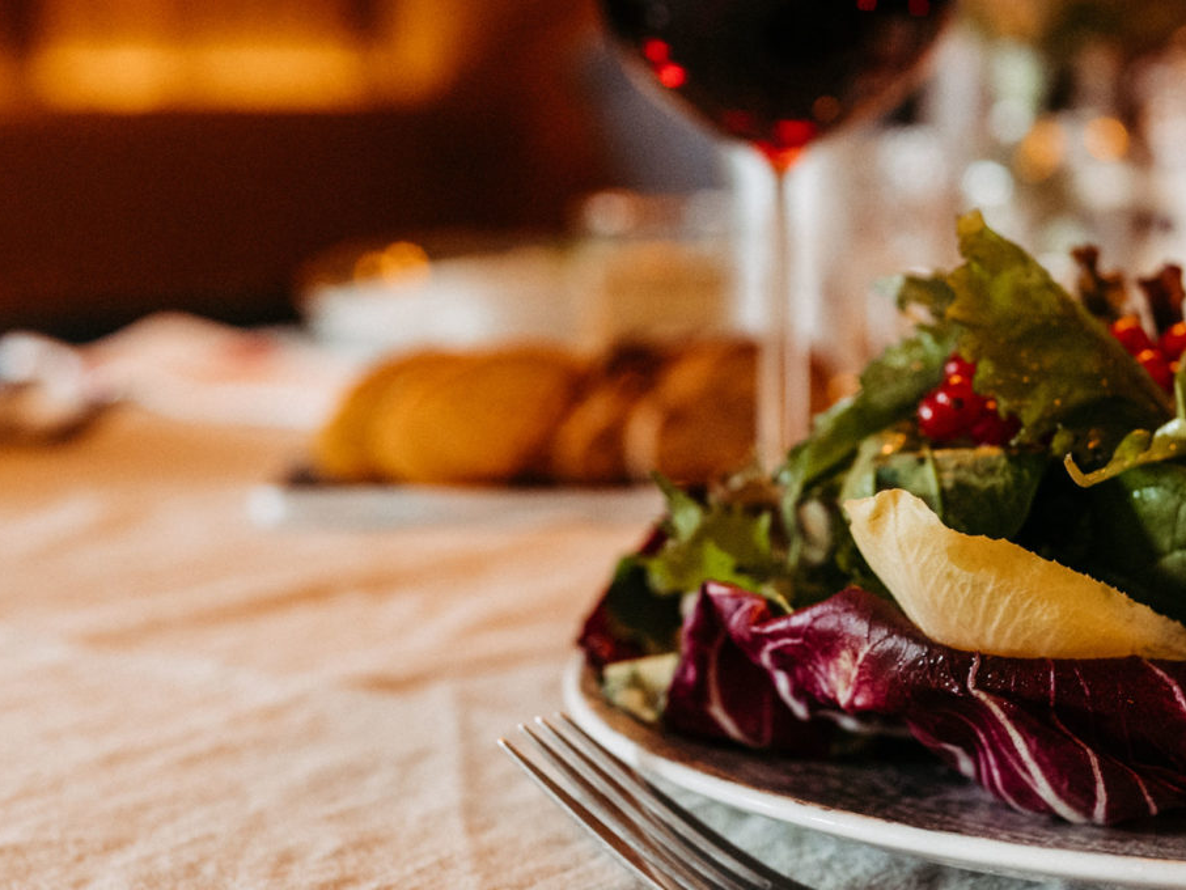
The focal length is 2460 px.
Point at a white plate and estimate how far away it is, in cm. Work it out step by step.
Location: (440, 507)
Edges: (244, 507), (661, 507)
Size in pixels = 661 − 244 = 417 px
Real size ≈ 12.5 cm
Distance = focal length × real size ÷ size in pixels = 2460 × 12.5 ÷ 417 = 73.7 cm
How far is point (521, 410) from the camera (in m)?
0.746
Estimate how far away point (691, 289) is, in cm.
106.2
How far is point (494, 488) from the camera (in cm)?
74.8
